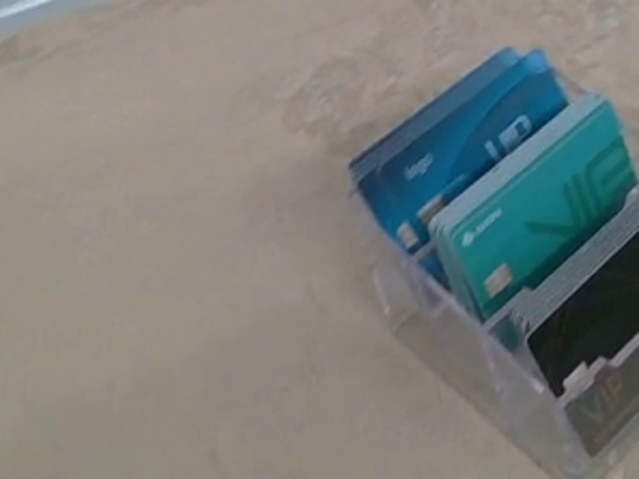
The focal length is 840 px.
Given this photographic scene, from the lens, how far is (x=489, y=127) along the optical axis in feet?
1.011

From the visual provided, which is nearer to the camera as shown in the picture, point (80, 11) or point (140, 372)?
point (140, 372)

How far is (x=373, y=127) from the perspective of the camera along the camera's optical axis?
401mm

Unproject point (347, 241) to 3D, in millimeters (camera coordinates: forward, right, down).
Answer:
(365, 12, 1)

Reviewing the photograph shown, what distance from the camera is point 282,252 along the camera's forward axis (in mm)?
366

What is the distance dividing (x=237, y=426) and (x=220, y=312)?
5.1cm

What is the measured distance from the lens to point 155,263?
0.371 m

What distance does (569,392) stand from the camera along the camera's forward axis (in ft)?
0.888

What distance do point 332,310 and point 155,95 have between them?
162 mm

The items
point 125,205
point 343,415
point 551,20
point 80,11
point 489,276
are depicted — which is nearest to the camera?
point 489,276

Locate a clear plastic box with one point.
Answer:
[631,409]

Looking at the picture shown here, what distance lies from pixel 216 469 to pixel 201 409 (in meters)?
0.026

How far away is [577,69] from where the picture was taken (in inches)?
16.05

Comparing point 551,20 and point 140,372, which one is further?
point 551,20

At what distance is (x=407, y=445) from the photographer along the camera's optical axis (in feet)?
1.016

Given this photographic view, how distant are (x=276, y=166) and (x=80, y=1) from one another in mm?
184

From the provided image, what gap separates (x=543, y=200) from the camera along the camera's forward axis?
29.7 cm

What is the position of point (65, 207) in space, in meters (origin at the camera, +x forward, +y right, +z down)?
(0.396, -0.119, -0.015)
